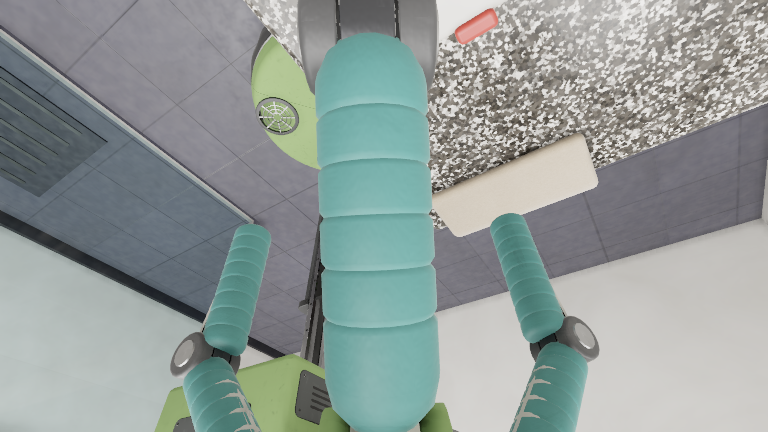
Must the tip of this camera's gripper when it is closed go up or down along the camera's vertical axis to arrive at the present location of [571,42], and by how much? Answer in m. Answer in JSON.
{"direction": "up", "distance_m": 0.168}

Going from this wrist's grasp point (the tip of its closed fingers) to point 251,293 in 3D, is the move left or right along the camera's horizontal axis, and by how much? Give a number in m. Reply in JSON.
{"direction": "left", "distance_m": 0.043}

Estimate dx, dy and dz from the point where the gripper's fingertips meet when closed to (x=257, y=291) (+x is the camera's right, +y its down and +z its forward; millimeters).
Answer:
(-42, 42, 2)

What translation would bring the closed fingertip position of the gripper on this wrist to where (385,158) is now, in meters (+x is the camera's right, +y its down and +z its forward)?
(0.002, 0.009, -0.091)

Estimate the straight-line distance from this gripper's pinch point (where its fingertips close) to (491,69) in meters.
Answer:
0.354

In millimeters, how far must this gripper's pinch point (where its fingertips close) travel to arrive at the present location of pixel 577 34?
379

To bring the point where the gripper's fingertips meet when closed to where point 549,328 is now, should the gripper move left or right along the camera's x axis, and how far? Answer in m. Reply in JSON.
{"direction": "right", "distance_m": 0.052}

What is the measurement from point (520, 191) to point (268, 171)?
1.380 meters

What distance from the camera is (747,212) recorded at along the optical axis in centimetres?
186.6

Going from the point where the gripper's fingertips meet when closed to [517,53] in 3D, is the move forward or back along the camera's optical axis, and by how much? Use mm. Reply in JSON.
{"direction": "forward", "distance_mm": 284}

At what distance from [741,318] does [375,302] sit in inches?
92.67

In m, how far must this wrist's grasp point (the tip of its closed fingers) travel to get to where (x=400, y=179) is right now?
0.091

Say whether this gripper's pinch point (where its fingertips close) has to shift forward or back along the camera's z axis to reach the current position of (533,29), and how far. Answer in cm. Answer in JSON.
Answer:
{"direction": "forward", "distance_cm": 26.5}

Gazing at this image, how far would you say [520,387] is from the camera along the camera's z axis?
2.049m

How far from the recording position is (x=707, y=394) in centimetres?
162.7

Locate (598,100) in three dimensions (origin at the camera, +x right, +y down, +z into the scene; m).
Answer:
(0.255, -0.137, 0.456)

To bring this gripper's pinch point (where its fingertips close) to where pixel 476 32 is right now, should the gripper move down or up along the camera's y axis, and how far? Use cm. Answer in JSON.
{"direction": "up", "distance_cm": 13.9}

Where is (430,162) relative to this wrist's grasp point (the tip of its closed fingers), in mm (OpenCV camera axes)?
(66, -58, 396)

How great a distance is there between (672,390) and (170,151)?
242.6cm

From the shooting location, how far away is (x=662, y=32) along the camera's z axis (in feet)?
1.305
